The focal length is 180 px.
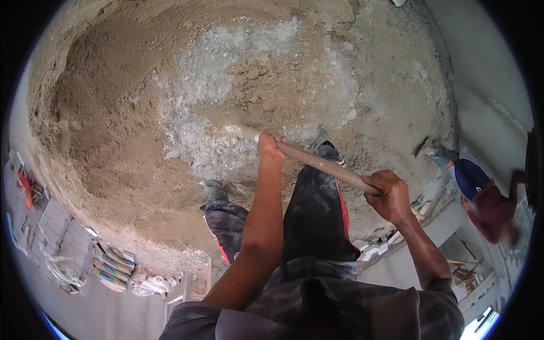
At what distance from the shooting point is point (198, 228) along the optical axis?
1.383 m

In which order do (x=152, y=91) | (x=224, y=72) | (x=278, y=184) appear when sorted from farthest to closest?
(x=152, y=91) → (x=224, y=72) → (x=278, y=184)

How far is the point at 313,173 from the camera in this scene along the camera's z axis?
0.641 m

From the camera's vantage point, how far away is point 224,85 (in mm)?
606

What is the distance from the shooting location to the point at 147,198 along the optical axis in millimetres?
1037

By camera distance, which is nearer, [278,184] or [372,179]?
[372,179]

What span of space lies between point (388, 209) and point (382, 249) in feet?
8.325

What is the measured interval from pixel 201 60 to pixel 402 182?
0.833m

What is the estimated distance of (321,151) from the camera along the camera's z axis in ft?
2.327

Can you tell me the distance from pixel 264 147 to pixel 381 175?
0.306 m

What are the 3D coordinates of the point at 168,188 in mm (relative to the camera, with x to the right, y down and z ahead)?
(-717, 109, 1050)

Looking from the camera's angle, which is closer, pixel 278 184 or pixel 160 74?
pixel 278 184

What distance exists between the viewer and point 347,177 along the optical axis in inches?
15.09

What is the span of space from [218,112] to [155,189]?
78.8cm

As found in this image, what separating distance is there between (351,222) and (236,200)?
1.228 meters

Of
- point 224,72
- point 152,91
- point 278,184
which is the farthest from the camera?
point 152,91

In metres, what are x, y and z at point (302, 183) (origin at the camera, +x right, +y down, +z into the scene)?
(0.111, 0.040, 0.646)

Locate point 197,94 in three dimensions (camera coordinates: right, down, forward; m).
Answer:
(-0.307, -0.318, 0.614)

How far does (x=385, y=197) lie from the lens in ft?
0.969

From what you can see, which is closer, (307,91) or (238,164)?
(307,91)

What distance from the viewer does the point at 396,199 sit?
275 mm

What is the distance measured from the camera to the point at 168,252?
1659mm

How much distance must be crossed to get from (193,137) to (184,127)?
82mm
